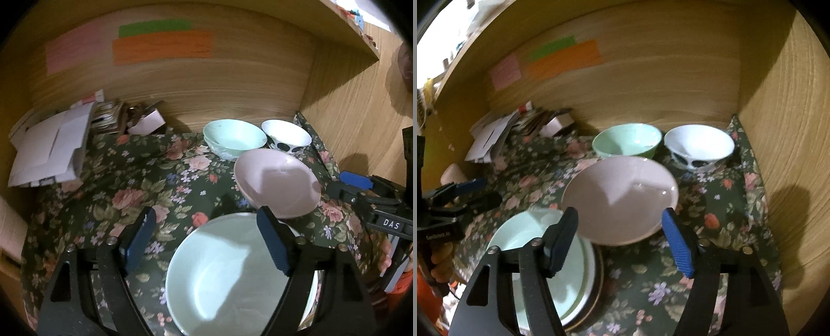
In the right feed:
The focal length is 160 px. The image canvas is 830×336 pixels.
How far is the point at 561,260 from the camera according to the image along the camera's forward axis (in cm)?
7.2

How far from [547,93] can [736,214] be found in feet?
1.664

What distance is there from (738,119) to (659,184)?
26.2cm

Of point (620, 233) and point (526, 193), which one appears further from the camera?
point (526, 193)

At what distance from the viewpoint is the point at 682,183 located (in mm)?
270

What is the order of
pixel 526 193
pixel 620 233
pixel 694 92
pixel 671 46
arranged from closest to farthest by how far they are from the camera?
pixel 620 233 → pixel 671 46 → pixel 694 92 → pixel 526 193

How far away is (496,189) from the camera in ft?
1.153

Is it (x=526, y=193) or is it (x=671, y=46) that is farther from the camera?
(x=526, y=193)

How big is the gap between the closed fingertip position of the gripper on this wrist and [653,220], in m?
0.099

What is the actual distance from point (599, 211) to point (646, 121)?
25.0 cm

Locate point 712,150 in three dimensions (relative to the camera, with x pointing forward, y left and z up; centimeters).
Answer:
(30.5, -20.3, 4.6)

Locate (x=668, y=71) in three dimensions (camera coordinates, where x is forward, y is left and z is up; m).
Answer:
(0.282, -0.104, 0.213)

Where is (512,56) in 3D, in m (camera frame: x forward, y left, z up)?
(0.285, 0.303, 0.328)

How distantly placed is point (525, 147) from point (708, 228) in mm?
414

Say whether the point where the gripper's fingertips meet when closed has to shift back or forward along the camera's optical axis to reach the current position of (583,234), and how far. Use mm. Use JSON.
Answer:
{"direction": "forward", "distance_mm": 45}

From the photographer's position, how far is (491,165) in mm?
369

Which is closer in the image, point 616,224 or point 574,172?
point 616,224

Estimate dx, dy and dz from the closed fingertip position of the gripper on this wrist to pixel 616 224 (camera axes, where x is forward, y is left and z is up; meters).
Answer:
(0.104, 0.006, -0.044)

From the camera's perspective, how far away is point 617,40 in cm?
25.3

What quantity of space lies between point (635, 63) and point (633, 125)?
0.500 feet

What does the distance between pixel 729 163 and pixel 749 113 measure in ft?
0.387

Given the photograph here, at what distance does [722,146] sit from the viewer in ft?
0.909

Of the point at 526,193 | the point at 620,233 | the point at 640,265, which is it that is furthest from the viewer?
the point at 526,193

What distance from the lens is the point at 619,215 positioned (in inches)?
9.67

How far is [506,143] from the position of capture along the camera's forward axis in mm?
332

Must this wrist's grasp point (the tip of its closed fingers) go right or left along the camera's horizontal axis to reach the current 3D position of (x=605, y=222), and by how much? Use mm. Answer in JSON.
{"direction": "left", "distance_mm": 21}

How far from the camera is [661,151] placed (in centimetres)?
35.6
